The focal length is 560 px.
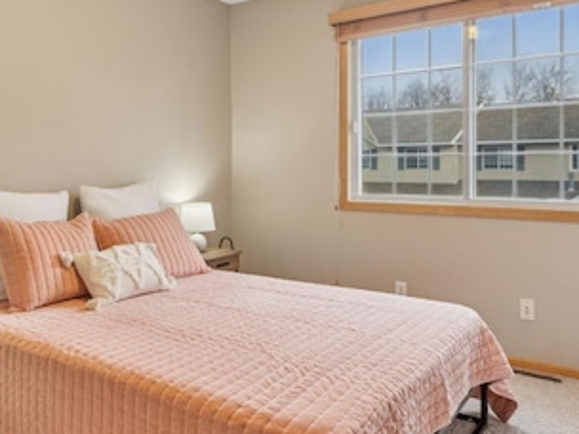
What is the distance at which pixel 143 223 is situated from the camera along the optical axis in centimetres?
314

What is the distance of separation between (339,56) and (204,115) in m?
1.11

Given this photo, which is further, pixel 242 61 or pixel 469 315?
pixel 242 61

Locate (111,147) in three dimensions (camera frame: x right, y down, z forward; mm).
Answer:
(-1185, -460, 3515)

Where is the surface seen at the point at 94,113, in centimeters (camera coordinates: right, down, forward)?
(-126, -67, 338)

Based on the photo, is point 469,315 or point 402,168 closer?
point 469,315

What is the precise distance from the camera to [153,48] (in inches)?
148

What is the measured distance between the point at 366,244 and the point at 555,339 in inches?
47.5

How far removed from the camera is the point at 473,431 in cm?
273

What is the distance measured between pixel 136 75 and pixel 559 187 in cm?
272

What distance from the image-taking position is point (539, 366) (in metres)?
3.60

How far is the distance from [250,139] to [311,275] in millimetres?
1170

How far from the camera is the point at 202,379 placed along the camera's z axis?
1.75 metres

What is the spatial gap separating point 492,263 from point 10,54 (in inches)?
122

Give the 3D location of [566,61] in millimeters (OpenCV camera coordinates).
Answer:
(1567, -917, 3453)

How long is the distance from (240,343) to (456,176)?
225 cm

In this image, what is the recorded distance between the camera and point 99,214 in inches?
126

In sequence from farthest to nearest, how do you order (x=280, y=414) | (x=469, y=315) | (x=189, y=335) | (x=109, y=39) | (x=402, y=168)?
1. (x=402, y=168)
2. (x=109, y=39)
3. (x=469, y=315)
4. (x=189, y=335)
5. (x=280, y=414)

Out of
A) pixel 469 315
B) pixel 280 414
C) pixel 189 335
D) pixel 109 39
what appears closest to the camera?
pixel 280 414

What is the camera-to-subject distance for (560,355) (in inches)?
140

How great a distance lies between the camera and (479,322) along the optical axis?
262cm

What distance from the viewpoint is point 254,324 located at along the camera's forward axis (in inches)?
93.1

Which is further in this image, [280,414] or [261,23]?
[261,23]
